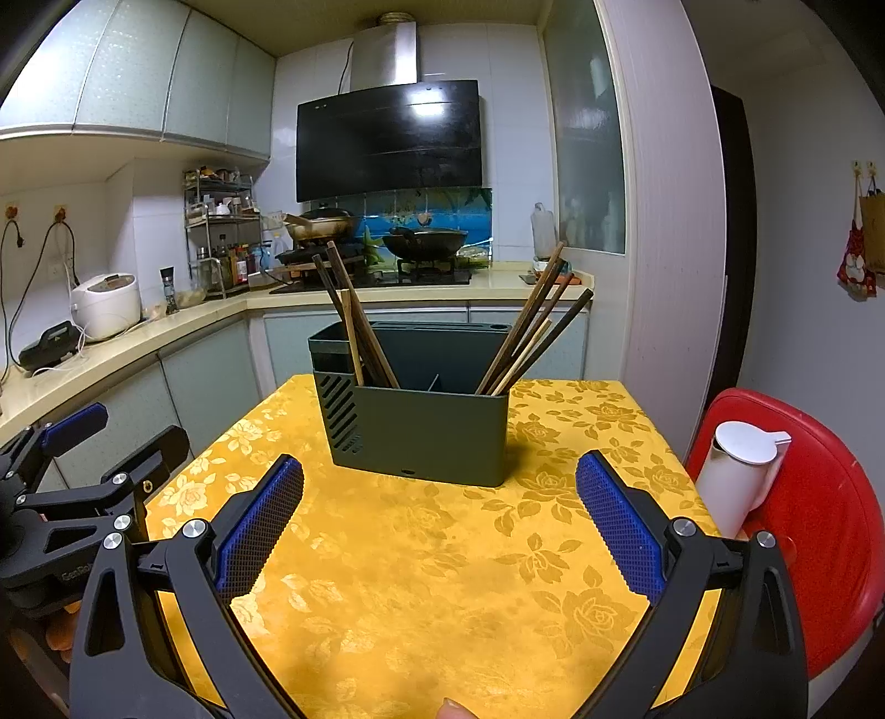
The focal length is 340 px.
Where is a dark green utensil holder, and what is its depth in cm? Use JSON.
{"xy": [428, 428], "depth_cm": 34.2}
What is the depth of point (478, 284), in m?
1.096
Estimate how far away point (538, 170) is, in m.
1.335
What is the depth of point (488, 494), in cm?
34.4
